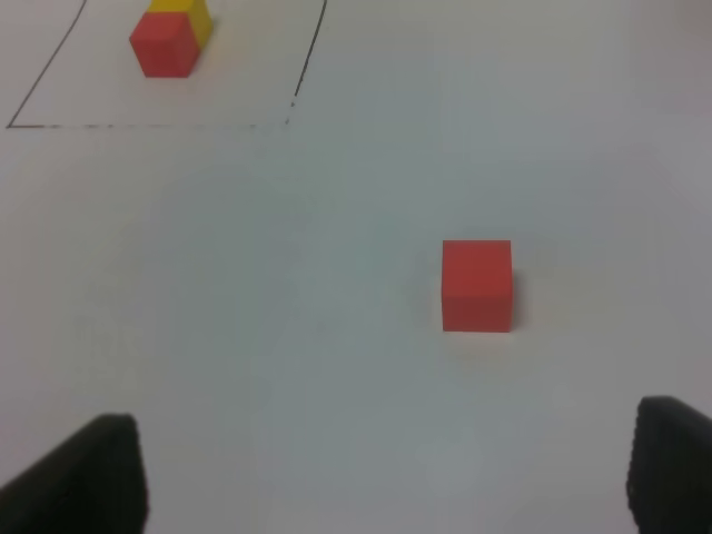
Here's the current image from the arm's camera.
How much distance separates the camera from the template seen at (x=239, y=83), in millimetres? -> Looks like 590 mm.
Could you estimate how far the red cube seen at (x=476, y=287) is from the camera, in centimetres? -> Estimated at 38.4 cm.
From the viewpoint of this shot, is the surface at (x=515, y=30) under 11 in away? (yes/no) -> no
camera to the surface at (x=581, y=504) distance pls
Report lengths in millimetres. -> That's 339 mm.
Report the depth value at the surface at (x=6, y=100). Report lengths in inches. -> About 24.0 in from the camera.
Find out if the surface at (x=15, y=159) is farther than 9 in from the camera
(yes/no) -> yes
